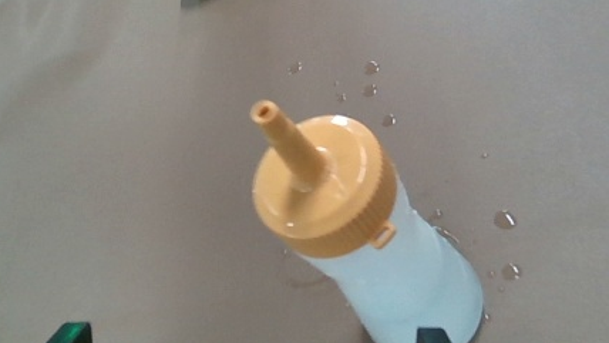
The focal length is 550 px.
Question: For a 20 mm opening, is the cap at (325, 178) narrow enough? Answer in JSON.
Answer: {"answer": false}

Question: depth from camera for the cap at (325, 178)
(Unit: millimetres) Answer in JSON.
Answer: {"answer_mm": 199}

